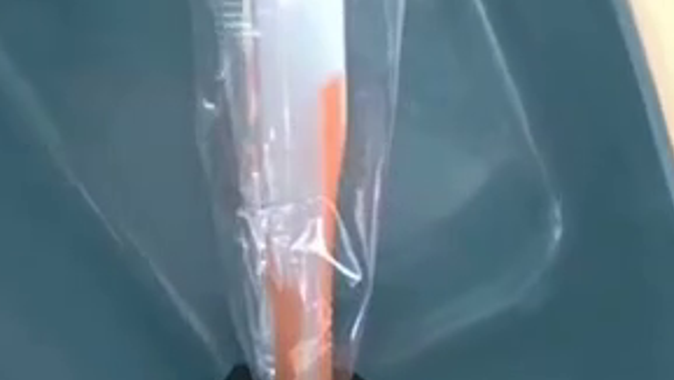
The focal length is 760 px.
Quick check: how far is point (663, 215) from the orange handle located at (299, 301)? Reply in plain English.

The orange handle located at (299, 301) lies at a distance from point (663, 215) of about 0.125 metres.

Estimate the camera's range to the orange handle located at (299, 301). Reply in plain English.

Relative to the camera, the orange handle located at (299, 301) sits at a depth of 0.088 metres.

What's the z-distance of point (45, 185) from the camera? Reply in plain English.

The picture puts point (45, 185) at a depth of 0.189 metres.

Give me the depth of point (668, 336). Reply in plain English.

The estimated depth of point (668, 336) from the camera is 0.188 metres.

Checking: how far is point (621, 290) from my camera right now? Reply in plain English.

The depth at point (621, 290) is 0.205 metres.

